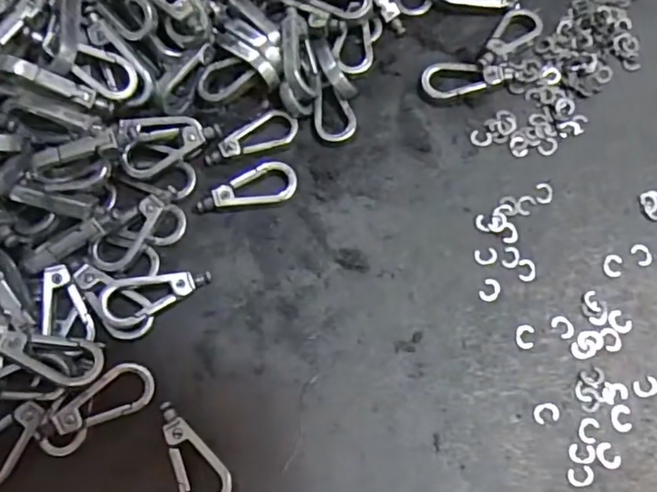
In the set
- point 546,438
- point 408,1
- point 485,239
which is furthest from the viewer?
point 408,1

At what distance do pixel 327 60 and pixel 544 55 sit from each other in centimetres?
8.8

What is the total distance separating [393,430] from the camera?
0.602 ft

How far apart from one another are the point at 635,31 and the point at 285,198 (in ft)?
0.517

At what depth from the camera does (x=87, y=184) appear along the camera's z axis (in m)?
0.198

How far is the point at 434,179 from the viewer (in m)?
0.210

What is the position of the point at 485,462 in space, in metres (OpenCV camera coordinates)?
(0.051, 0.070, 0.180)

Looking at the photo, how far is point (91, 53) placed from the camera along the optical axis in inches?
7.90

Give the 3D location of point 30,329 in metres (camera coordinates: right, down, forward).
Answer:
(-0.099, 0.028, 0.189)

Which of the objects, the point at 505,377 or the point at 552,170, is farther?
the point at 552,170

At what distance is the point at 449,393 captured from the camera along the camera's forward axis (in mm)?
186

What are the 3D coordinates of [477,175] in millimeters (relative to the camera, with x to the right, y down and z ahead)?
(56, -26, 208)

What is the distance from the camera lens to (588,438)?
178 millimetres

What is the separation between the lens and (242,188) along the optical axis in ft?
0.687

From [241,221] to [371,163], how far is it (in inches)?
2.12

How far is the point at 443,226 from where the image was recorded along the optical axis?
0.204 meters

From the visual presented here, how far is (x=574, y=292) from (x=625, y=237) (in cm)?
2.9

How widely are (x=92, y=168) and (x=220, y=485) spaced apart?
0.113 meters

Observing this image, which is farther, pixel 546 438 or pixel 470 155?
pixel 470 155

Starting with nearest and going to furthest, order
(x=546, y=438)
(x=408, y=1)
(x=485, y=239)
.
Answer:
(x=546, y=438)
(x=485, y=239)
(x=408, y=1)

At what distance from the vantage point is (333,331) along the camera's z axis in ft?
0.640
